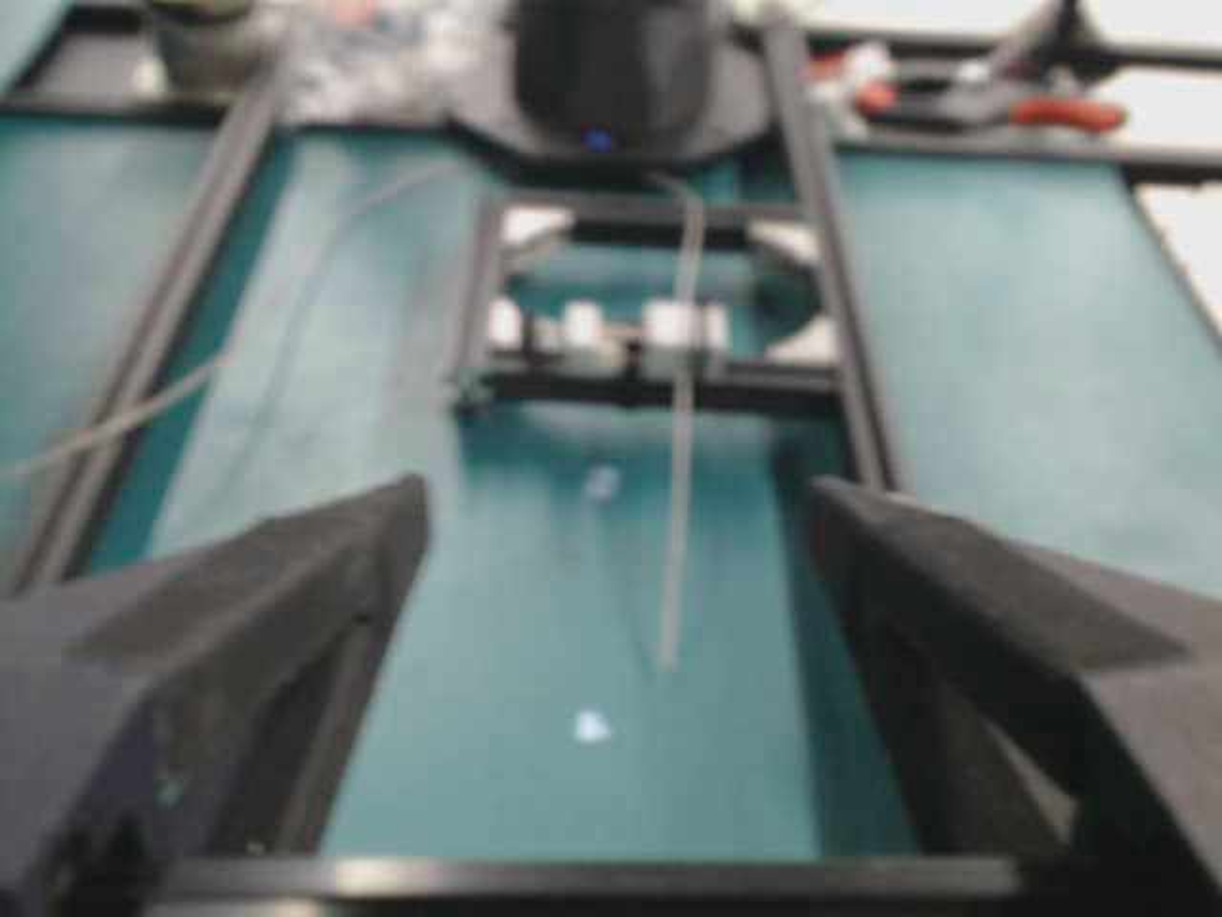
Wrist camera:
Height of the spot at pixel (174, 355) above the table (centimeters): 1.9
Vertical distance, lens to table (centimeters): 34.8
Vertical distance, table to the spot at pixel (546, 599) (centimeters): 0.0
